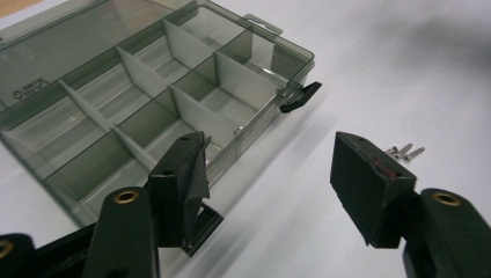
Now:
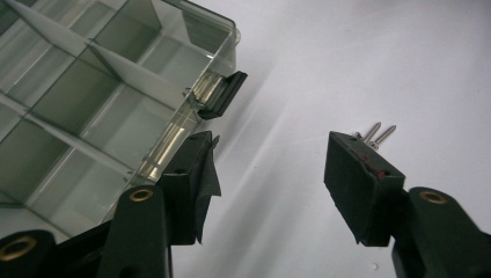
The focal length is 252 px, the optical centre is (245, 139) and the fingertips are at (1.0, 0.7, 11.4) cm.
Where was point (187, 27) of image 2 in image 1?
[273, 57]
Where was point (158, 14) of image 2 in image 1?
[252, 47]
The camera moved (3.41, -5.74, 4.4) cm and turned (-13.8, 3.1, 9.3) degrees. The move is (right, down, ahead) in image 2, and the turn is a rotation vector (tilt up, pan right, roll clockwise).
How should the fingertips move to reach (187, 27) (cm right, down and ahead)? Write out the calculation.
In image 1: (273, 57)
Lens distortion: small
Without the rotation = (273, 57) rotated by (13.8, -3.1, -9.3) degrees = (241, -20)
Shift in x = 241 - 187 = 54 px
Pixels from centre = 241 - 245 = -4 px
Depth = (focal length * move right - pixels from centre * move ahead) / shift = (252 * 3.41 - (-4) * 4.4) / 54 = (859.32 - (-17.6)) / 54 = 876.92 / 54 = 16.2 cm
Right of the camera = (x - centre x) * depth / focal length = (187 - 245) * 16.2 / 252 = -3.7 cm
Down from the camera = (y - centre y) * depth / focal length = (27 - 139) * 16.2 / 252 = -7.2 cm
Offset = (right, down, depth) - fingertips = (-3.7, -7.2, 16.2) - (1.0, 0.7, 11.4) = (-4.7, -7.9, 4.8) cm
Is that point where the fingertips would close? no
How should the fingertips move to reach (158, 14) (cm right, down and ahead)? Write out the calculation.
In image 1: (252, 47)
Lens distortion: small
Without the rotation = (252, 47) rotated by (13.8, -3.1, -9.3) degrees = (216, -29)
Shift in x = 216 - 158 = 58 px
Pixels from centre = 216 - 245 = -29 px
Depth = (focal length * move right - pixels from centre * move ahead) / shift = (252 * 3.41 - (-29) * 4.4) / 58 = (859.32 - (-127.6)) / 58 = 986.92 / 58 = 17.0 cm
Right of the camera = (x - centre x) * depth / focal length = (158 - 245) * 17.0 / 252 = -5.9 cm
Down from the camera = (y - centre y) * depth / focal length = (14 - 139) * 17.0 / 252 = -8.4 cm
Offset = (right, down, depth) - fingertips = (-5.9, -8.4, 17.0) - (1.0, 0.7, 11.4) = (-6.9, -9.1, 5.6) cm
Is that point where the fingertips would close? no
